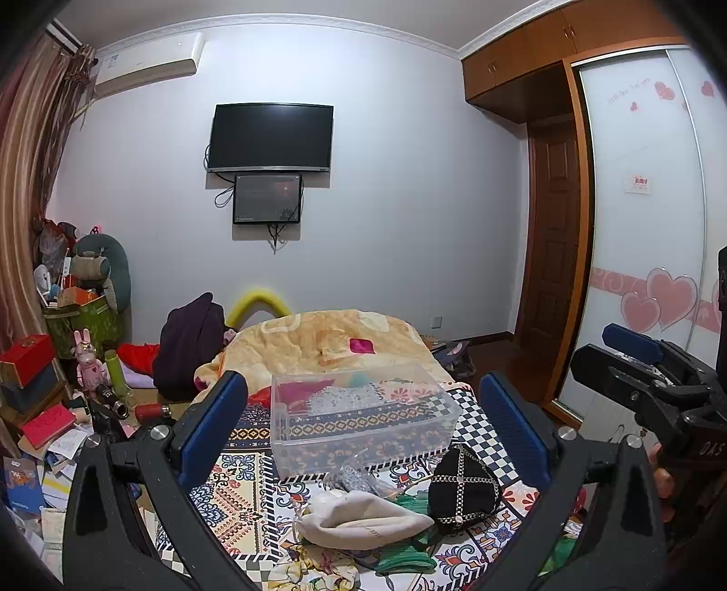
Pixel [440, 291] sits 2.07 meters from the camera.
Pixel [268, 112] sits 1.34 meters from the camera.
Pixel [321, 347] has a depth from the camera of 0.92 meters.
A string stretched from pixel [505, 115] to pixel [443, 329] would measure 1.98 meters.
